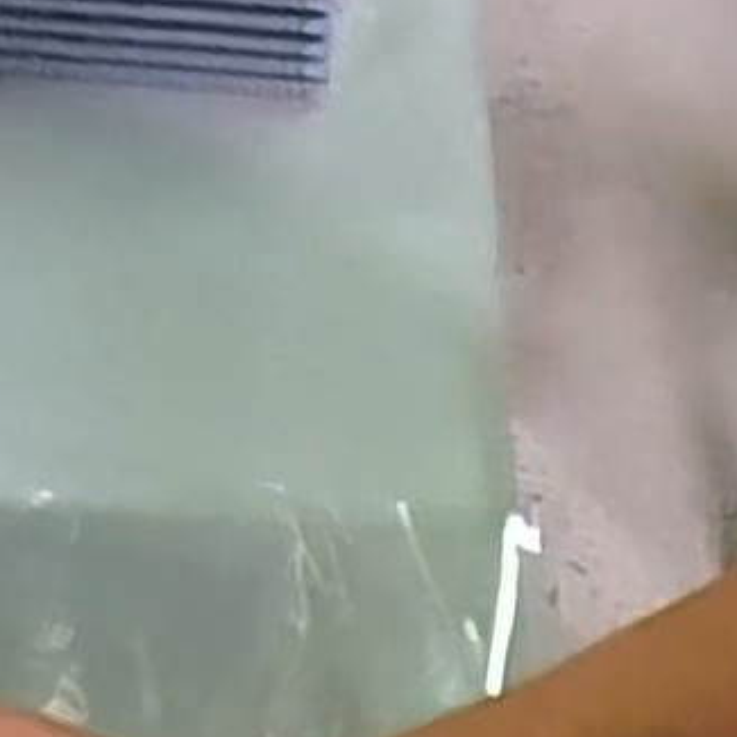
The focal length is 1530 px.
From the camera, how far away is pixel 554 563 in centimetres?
144.5

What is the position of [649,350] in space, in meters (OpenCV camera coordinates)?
(0.280, -0.020, 1.569)

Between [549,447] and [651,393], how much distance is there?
121 mm

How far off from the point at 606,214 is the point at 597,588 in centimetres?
44.7

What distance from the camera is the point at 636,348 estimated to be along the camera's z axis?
1568mm

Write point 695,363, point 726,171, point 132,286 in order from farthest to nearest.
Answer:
point 726,171 > point 695,363 > point 132,286

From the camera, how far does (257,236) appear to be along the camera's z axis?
583 millimetres

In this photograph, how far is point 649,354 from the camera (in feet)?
5.140

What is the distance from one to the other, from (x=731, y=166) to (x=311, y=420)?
1301mm

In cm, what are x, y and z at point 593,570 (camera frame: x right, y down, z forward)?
(20.4, 18.4, 144.2)

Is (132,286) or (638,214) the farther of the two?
(638,214)

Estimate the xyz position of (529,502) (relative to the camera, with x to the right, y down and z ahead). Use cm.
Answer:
(15.1, 12.6, 148.2)

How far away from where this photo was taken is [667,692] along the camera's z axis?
1.121 ft

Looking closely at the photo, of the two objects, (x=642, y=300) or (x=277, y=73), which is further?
(x=642, y=300)

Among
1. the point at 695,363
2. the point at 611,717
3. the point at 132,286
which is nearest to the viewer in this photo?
the point at 611,717

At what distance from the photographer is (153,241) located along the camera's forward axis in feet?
1.898

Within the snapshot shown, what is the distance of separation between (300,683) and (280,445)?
3.30 inches

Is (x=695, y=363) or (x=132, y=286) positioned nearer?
(x=132, y=286)

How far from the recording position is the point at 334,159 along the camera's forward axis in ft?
2.001

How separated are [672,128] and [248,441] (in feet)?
4.358

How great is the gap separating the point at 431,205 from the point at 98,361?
14.5 cm

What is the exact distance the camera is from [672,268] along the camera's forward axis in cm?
164.3

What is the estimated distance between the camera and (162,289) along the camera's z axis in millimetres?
569
